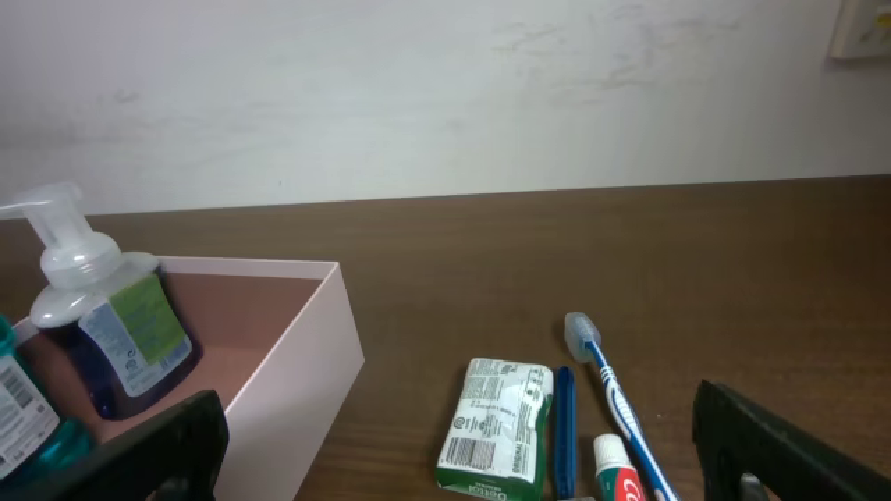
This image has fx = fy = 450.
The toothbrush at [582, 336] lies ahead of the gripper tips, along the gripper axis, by 19.9 cm.
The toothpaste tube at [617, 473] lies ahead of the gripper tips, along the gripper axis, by 9.0 cm.
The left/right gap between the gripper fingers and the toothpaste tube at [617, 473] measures 8.9 cm right.
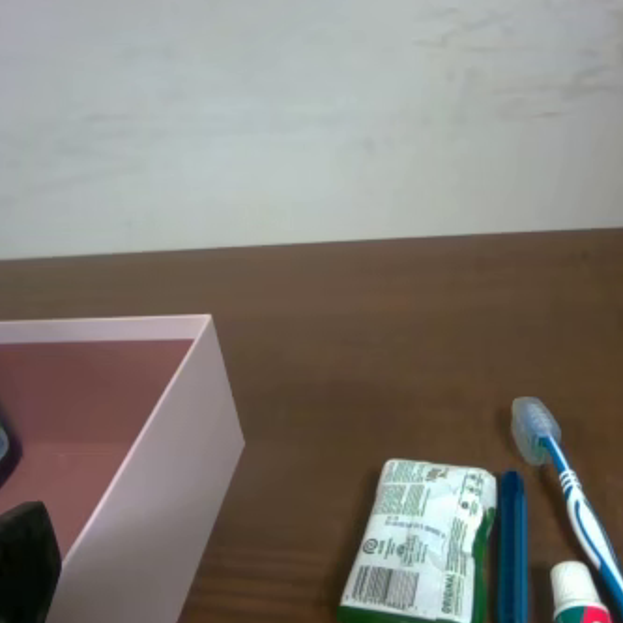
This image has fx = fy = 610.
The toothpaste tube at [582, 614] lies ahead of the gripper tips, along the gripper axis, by 9.0 cm.
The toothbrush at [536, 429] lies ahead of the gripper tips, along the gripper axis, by 19.8 cm.
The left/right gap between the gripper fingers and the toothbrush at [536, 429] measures 10.0 cm right.
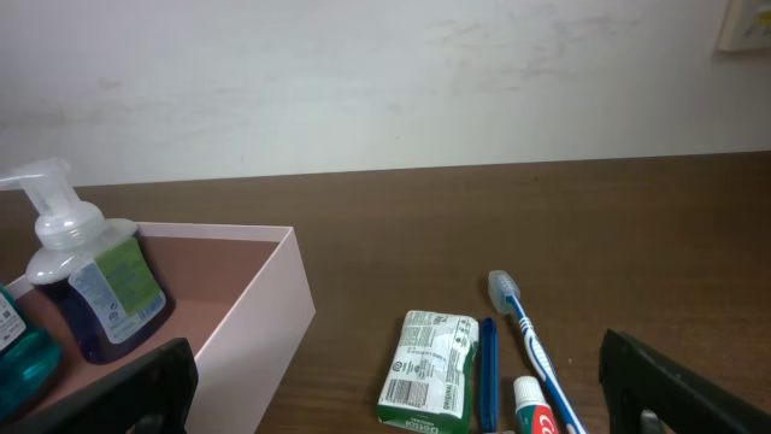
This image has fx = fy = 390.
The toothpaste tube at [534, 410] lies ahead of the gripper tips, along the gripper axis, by 9.0 cm.
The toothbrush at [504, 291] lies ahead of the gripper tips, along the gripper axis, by 19.9 cm.
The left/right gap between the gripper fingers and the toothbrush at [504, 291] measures 10.0 cm right.
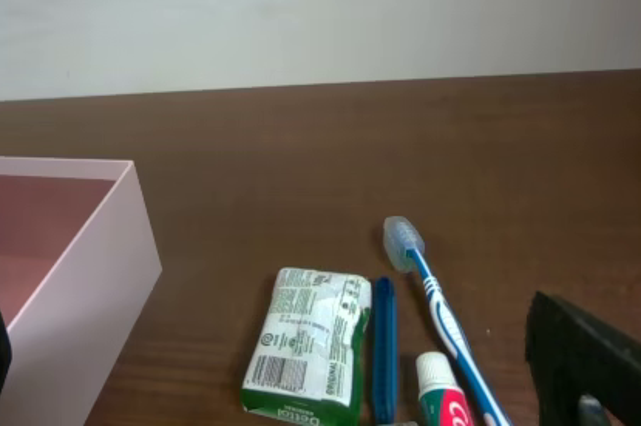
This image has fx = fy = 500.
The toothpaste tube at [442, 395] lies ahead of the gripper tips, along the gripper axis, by 9.0 cm.
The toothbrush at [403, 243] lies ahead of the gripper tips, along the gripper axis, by 19.9 cm.
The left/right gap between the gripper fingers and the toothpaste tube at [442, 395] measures 8.9 cm right.
